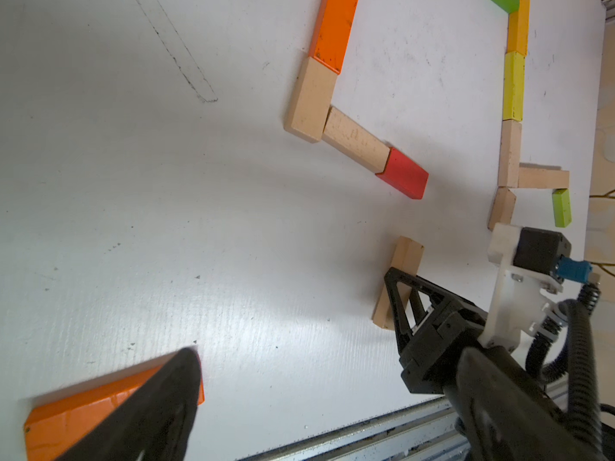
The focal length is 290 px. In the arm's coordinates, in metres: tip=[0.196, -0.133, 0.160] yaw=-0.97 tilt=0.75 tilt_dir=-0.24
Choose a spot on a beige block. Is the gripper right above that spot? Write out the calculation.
Beige block: pixel (312, 93)
Where the gripper would land: (218, 274)
Offset right in the image ≈ 0.069 m
Offset up in the image ≈ 0.133 m
Image right, in the arm's axes = (cos(yaw), sin(yaw)) = (cos(-0.97), sin(-0.97)) = (0.565, -0.825)
Image up, in the arm's axes = (-sin(yaw), cos(yaw)) = (0.825, 0.565)
Move = offset right · image right + offset up · image up = 0.069 · (0.565, -0.825) + 0.133 · (0.825, 0.565) = (0.149, 0.018) m
New position = tip + move = (0.196, -0.133) + (0.149, 0.018) = (0.345, -0.115) m
Distance to move = √(0.149² + 0.018²) = 0.150 m
Lined up (within 0.02 m)? 0.150 ≥ 0.02, so no
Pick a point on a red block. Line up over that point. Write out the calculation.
Red block: pixel (404, 175)
Where the gripper would land: (218, 274)
Offset right in the image ≈ 0.176 m
Offset up in the image ≈ 0.075 m
Image right, in the arm's axes = (cos(yaw), sin(yaw)) = (cos(-0.97), sin(-0.97)) = (0.565, -0.825)
Image up, in the arm's axes = (-sin(yaw), cos(yaw)) = (0.825, 0.565)
Move = offset right · image right + offset up · image up = 0.176 · (0.565, -0.825) + 0.075 · (0.825, 0.565) = (0.161, -0.103) m
New position = tip + move = (0.196, -0.133) + (0.161, -0.103) = (0.357, -0.236) m
Distance to move = √(0.161² + (-0.103)²) = 0.191 m
Lined up before moving (within 0.02 m)? 0.191 ≥ 0.02, so no
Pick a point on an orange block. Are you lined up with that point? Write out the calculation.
Orange block: pixel (338, 6)
Where the gripper would land: (218, 274)
Offset right in the image ≈ 0.093 m
Offset up in the image ≈ 0.207 m
Image right, in the arm's axes = (cos(yaw), sin(yaw)) = (cos(-0.97), sin(-0.97)) = (0.565, -0.825)
Image up, in the arm's axes = (-sin(yaw), cos(yaw)) = (0.825, 0.565)
Move = offset right · image right + offset up · image up = 0.093 · (0.565, -0.825) + 0.207 · (0.825, 0.565) = (0.223, 0.040) m
New position = tip + move = (0.196, -0.133) + (0.223, 0.040) = (0.419, -0.093) m
Distance to move = √(0.223² + 0.040²) = 0.227 m
Lined up (within 0.02 m)? 0.227 ≥ 0.02, so no
